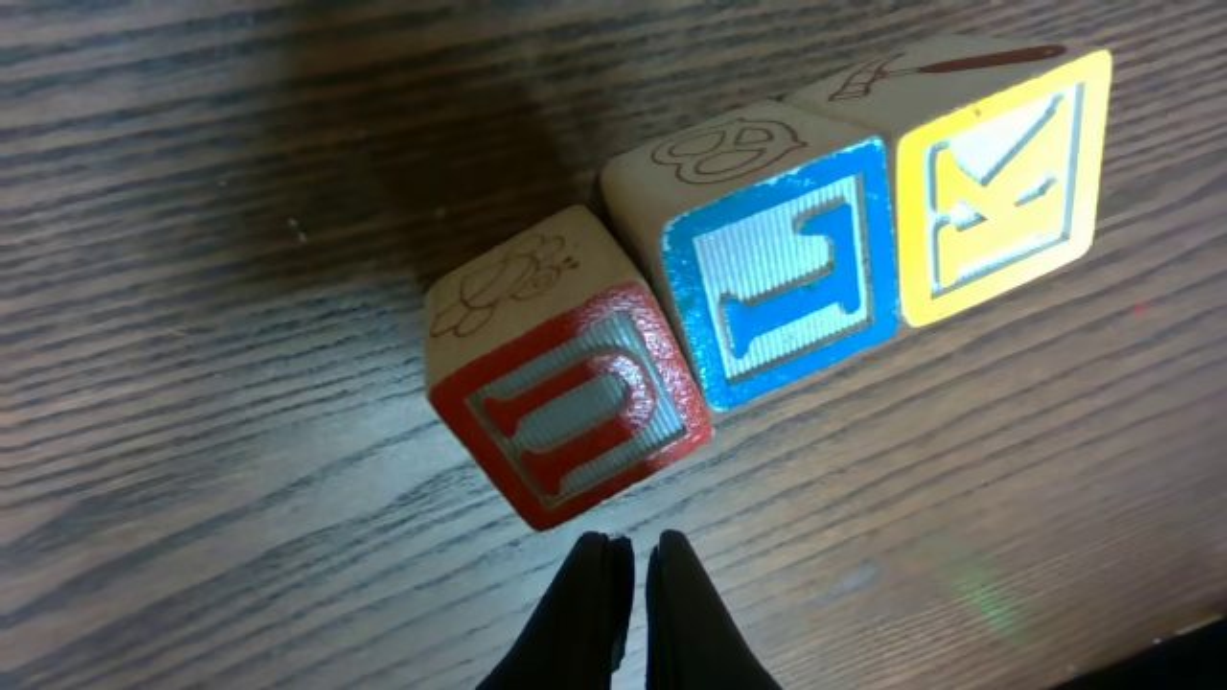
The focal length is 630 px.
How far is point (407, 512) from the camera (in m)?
0.118
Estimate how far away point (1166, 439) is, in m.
0.173
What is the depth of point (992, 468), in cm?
15.9
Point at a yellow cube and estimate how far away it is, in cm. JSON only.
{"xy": [986, 106], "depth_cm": 7.4}
